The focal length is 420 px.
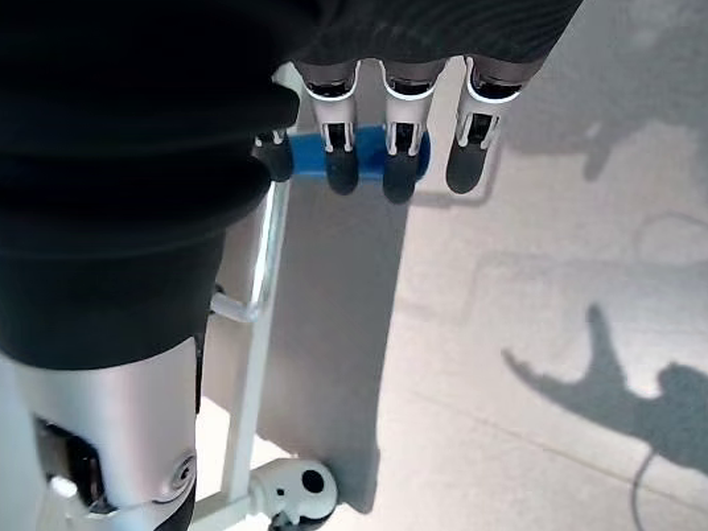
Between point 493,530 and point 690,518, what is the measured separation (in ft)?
0.75

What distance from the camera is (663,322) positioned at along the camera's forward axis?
465 mm

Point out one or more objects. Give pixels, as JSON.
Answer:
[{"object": "blue grip", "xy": [362, 151]}]

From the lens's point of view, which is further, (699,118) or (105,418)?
(699,118)

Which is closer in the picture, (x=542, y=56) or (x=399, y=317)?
(x=542, y=56)

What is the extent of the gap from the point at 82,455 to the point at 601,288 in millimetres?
550

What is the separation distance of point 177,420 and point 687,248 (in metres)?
0.54

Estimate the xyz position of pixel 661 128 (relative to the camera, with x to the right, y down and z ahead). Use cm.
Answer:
(34.2, -15.2, 47.2)

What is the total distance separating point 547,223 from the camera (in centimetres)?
53.9

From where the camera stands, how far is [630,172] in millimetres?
488

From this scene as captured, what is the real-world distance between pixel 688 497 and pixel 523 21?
1.887 feet

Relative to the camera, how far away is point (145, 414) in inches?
2.93

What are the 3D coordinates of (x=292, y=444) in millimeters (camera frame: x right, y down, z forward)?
(-119, 348, 799)

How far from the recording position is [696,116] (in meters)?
0.45

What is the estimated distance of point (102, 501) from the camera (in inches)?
3.91

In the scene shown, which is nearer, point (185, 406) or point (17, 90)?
point (17, 90)

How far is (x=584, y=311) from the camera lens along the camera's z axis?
1.681 feet

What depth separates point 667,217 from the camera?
0.47 m
